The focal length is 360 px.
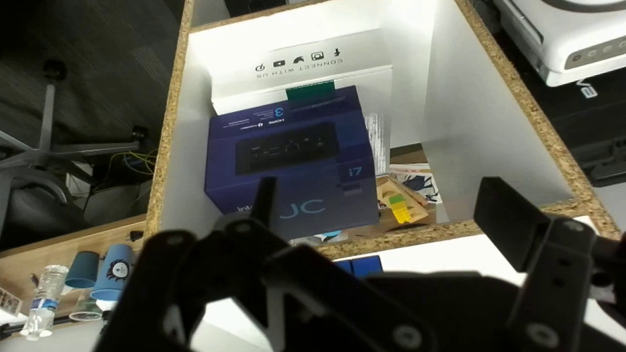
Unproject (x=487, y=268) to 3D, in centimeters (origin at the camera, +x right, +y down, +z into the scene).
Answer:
(13.2, 7.0, 27.6)

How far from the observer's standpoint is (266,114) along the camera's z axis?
0.412 m

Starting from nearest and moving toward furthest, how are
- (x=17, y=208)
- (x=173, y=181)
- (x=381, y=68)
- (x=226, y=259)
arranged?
(x=226, y=259)
(x=173, y=181)
(x=381, y=68)
(x=17, y=208)

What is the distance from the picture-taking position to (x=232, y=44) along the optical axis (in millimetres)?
432

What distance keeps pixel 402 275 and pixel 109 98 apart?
5.569 feet

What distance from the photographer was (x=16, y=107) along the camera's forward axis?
148.8 cm

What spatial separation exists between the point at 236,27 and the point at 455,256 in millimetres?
341

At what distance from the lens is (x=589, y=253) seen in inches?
4.40

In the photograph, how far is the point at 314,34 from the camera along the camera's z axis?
1.422 feet

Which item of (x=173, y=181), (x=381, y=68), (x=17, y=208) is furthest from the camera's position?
(x=17, y=208)

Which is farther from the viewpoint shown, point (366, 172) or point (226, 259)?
point (366, 172)

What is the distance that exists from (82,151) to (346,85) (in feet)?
4.794

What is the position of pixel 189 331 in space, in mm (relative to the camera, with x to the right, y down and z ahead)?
(-32, 40, 92)

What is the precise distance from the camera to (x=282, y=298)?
9.6 centimetres

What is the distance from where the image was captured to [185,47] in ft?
1.338

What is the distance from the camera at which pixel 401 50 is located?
0.465 m

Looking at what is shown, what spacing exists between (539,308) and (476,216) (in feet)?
0.277

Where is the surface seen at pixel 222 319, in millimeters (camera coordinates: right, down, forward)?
(-84, 128, 324)

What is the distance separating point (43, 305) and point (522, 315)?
1264 millimetres

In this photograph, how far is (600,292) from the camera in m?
0.116

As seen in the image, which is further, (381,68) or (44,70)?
(44,70)

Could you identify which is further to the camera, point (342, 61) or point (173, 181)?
point (342, 61)

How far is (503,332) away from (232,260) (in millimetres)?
74
